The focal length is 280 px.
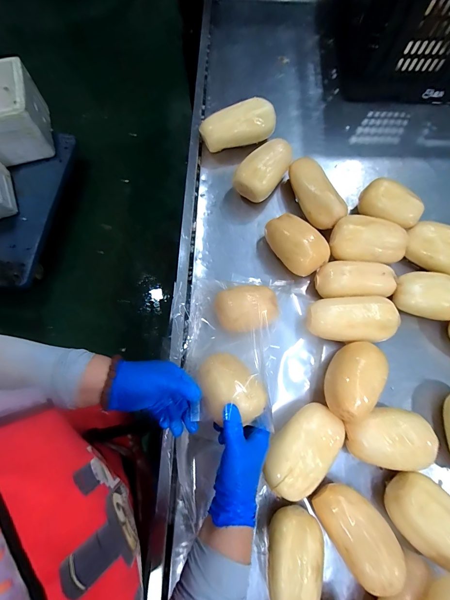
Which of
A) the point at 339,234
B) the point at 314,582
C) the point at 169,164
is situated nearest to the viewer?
the point at 314,582

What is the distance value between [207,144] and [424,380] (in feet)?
2.070

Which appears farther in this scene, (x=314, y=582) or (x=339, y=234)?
(x=339, y=234)

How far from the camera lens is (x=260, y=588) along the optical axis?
1.363ft

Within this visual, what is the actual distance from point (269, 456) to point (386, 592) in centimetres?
20.3

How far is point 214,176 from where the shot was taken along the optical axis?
637mm

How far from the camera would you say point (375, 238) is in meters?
0.516

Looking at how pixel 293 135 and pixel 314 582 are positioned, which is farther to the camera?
pixel 293 135

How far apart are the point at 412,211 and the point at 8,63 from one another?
171.8cm

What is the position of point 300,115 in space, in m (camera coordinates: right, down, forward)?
(0.180, -0.437, 0.671)

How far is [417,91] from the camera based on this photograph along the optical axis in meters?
0.673

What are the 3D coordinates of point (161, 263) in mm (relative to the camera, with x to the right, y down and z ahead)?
(-317, -184, 1420)

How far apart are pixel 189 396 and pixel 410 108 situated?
83.4 centimetres

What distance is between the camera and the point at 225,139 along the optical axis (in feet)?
1.988

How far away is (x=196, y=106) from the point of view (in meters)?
0.661

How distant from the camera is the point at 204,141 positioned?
63.0 centimetres

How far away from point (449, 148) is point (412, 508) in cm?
73.7

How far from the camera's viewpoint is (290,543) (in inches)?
15.21

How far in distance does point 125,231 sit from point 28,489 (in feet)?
4.539

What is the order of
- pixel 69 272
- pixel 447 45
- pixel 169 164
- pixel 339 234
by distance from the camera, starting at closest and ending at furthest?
pixel 339 234 < pixel 447 45 < pixel 69 272 < pixel 169 164

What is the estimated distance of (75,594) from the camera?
18.7 cm

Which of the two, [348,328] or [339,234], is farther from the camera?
[339,234]

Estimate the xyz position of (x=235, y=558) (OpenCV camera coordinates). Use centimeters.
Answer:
(1.1, 27.8, 30.5)
